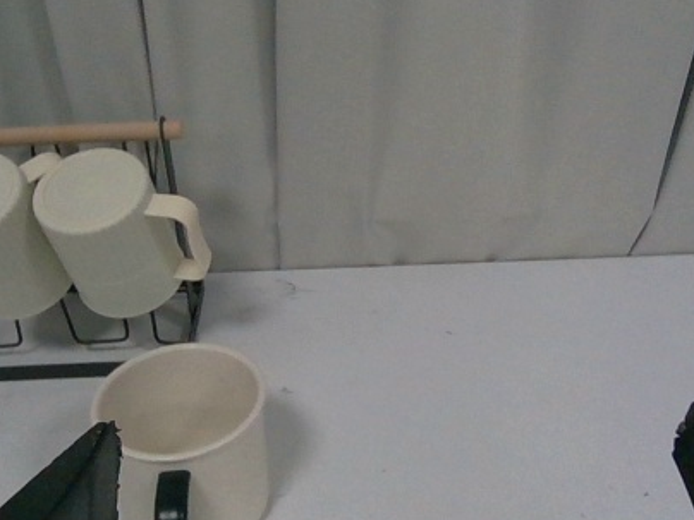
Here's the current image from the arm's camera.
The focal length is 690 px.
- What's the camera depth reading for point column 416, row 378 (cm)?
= 51.4
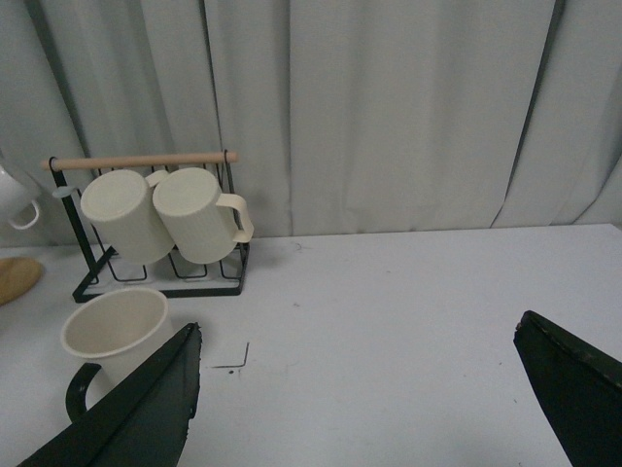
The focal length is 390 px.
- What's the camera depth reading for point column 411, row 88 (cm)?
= 50.3
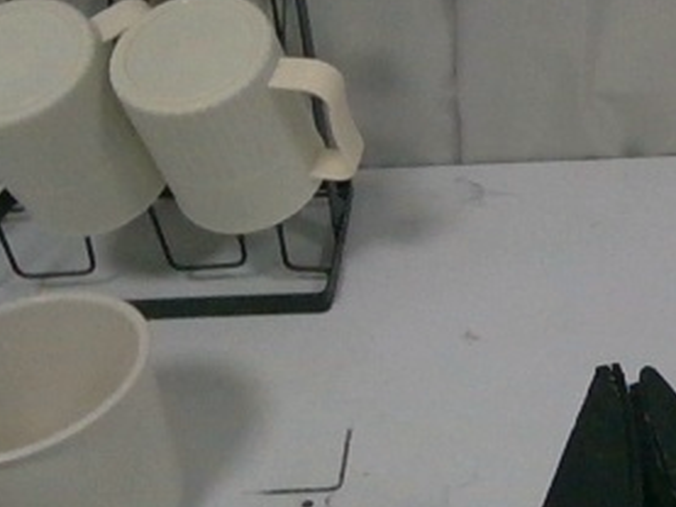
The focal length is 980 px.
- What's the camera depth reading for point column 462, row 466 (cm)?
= 43.4
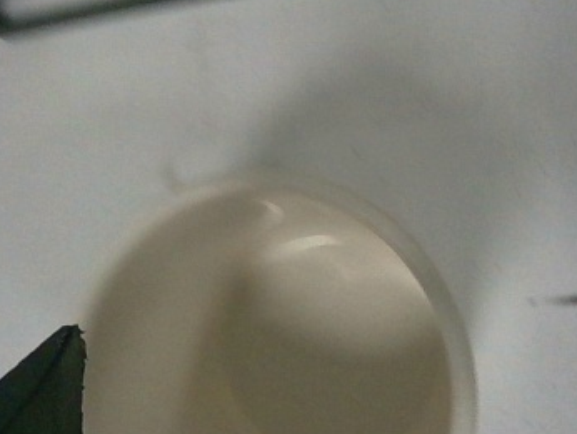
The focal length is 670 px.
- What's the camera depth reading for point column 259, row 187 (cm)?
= 14.9
